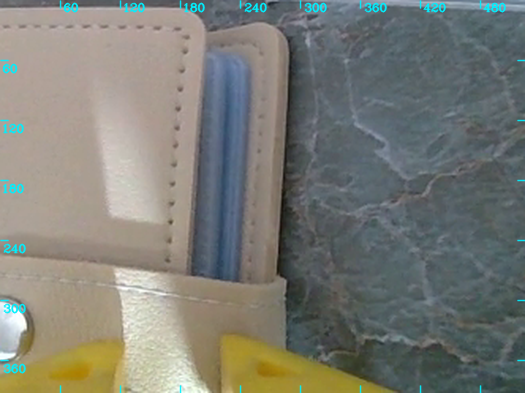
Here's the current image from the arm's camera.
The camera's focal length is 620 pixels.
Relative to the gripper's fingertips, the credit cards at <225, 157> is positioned 8 mm to the right, 25 mm up and 21 mm forward.
